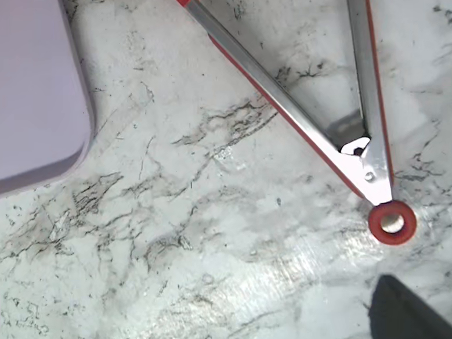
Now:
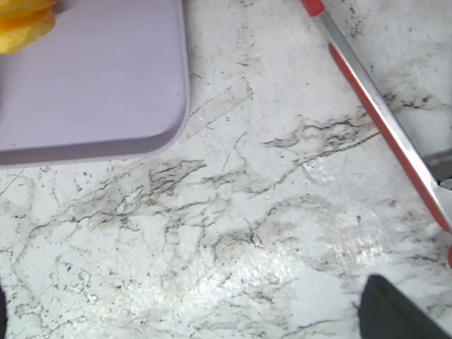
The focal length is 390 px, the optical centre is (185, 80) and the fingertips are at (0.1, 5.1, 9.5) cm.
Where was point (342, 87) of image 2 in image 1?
[235, 72]
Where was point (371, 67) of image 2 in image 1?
[259, 44]
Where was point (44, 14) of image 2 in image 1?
out of view
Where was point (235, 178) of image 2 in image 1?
[152, 184]
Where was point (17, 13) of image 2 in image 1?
out of view
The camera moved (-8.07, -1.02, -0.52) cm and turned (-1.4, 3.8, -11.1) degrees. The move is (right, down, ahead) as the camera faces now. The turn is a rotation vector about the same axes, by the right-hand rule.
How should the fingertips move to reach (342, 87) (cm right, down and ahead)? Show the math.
In image 1: (235, 72)
Lens distortion: small
Without the rotation = (235, 72) rotated by (1.4, -3.8, 11.1) degrees = (211, 70)
Shift in x = 211 - 342 = -131 px
Pixels from centre = 211 - 185 = 26 px
Depth = (focal length * move right - pixels from centre * move ahead) / shift = (390 * (-8.07) - 26 * (-0.52)) / (-131) = (-3147.3 - (-13.52)) / (-131) = -3133.78 / (-131) = 23.9 cm
Right of the camera = (x - centre x) * depth / focal length = (342 - 185) * 23.9 / 390 = 9.6 cm
Down from the camera = (y - centre y) * depth / focal length = (87 - 80) * 23.9 / 390 = 0.4 cm
Offset = (right, down, depth) - fingertips = (9.6, 0.4, 23.9) - (0.1, 5.1, 9.5) = (9.5, -4.7, 14.4) cm
Would the fingertips close on that exact spot? no
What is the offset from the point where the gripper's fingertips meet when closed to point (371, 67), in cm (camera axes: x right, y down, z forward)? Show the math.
In image 1: (259, 44)
Lens distortion: small
Without the rotation = (259, 44) rotated by (1.4, -3.8, 11.1) degrees = (239, 47)
Shift in x = 239 - 371 = -132 px
Pixels from centre = 239 - 185 = 54 px
Depth = (focal length * move right - pixels from centre * move ahead) / shift = (390 * (-8.07) - 54 * (-0.52)) / (-132) = (-3147.3 - (-28.08)) / (-132) = -3119.22 / (-132) = 23.6 cm
Right of the camera = (x - centre x) * depth / focal length = (371 - 185) * 23.6 / 390 = 11.3 cm
Down from the camera = (y - centre y) * depth / focal length = (67 - 80) * 23.6 / 390 = -0.8 cm
Offset = (right, down, depth) - fingertips = (11.3, -0.8, 23.6) - (0.1, 5.1, 9.5) = (11.2, -5.9, 14.1) cm
Would the fingertips close on that exact spot? no
